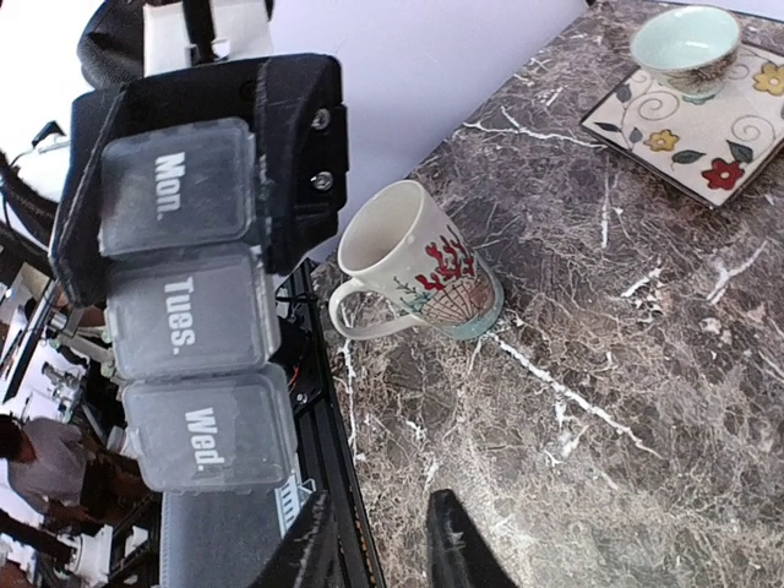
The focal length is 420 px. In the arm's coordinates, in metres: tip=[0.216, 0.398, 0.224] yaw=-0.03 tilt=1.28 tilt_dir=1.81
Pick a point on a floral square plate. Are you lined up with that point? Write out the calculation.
Floral square plate: at (708, 146)
Spot straight below the gripper: (602, 543)
Error right in the image ≈ 0.208 m
Error up in the image ≈ 0.260 m
Image right, in the arm's axes = (cos(yaw), sin(yaw)) = (cos(-0.03), sin(-0.03)) = (1.000, -0.030)
Image up, in the arm's axes = (-sin(yaw), cos(yaw)) = (0.030, 1.000)
Move = error right × image right + error up × image up = 0.208 × (1.000, -0.030) + 0.260 × (0.030, 1.000) = (0.216, 0.254) m
Goal = tip + move = (0.216, 0.398) + (0.216, 0.254) = (0.432, 0.652) m
Distance to move = √(0.216² + 0.254²) = 0.333 m
Lined up (within 0.02 m)? 0.333 ≥ 0.02, so no
